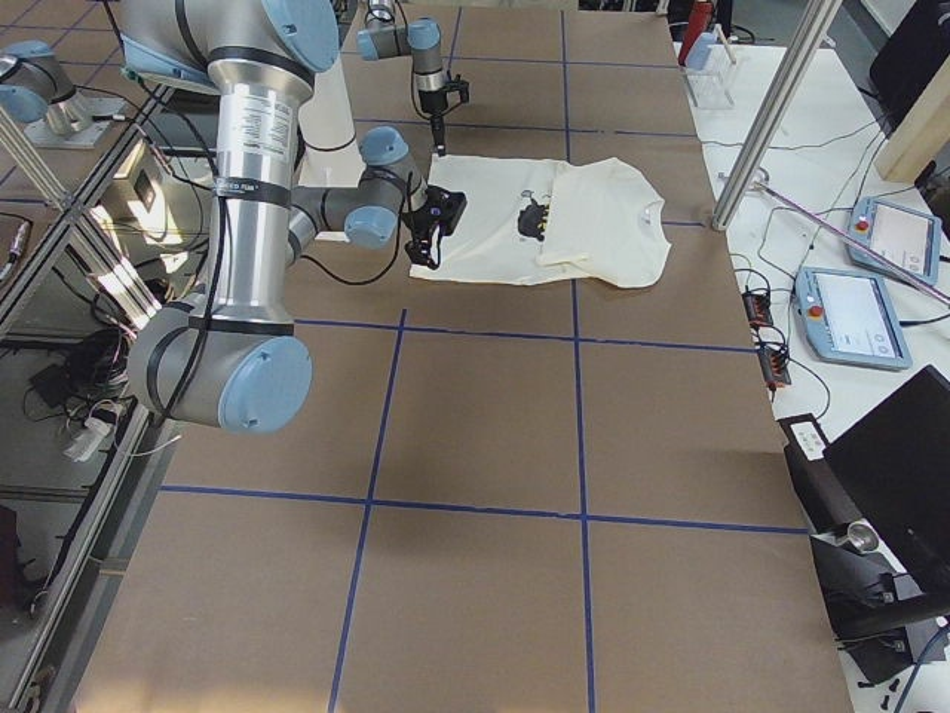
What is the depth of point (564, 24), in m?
2.07
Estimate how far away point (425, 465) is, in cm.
106.0
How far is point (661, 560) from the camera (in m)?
0.96
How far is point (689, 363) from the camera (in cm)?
119.8
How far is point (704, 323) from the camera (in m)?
1.26
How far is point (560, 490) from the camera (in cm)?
103.2
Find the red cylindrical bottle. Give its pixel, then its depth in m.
(701, 21), 1.971 m
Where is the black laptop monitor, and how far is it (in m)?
(894, 464), 0.864 m
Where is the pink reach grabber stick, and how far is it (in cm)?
(926, 285), 142.6 cm
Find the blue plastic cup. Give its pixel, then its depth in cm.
(698, 54), 195.7 cm
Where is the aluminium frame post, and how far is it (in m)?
(808, 42), 1.038 m
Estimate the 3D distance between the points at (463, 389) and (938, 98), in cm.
156.1
